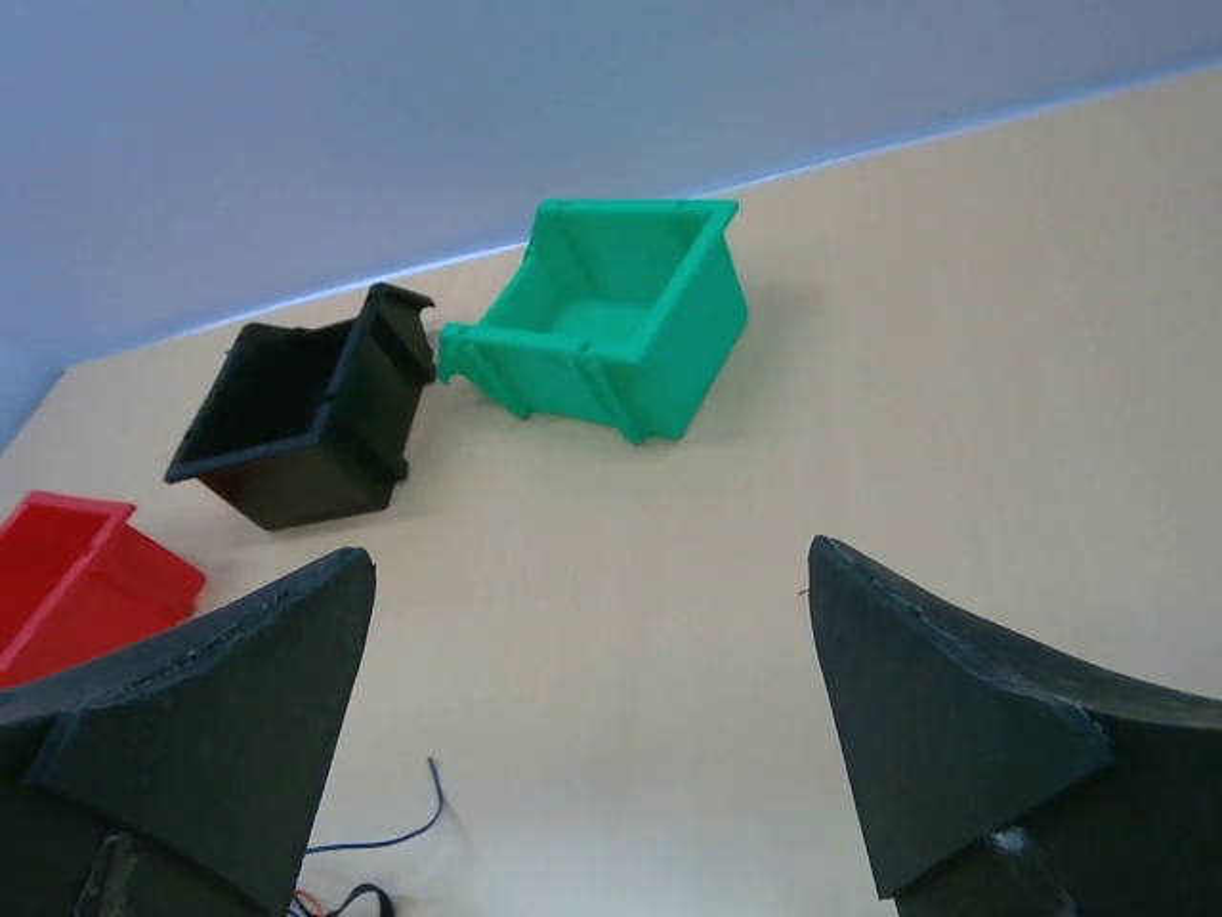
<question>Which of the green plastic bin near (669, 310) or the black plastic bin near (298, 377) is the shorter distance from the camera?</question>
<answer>The green plastic bin</answer>
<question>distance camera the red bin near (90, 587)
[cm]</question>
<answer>42.9 centimeters</answer>
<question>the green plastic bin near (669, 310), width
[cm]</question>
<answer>16.9 centimeters</answer>
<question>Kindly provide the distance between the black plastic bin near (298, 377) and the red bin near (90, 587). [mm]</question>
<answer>204 millimeters</answer>
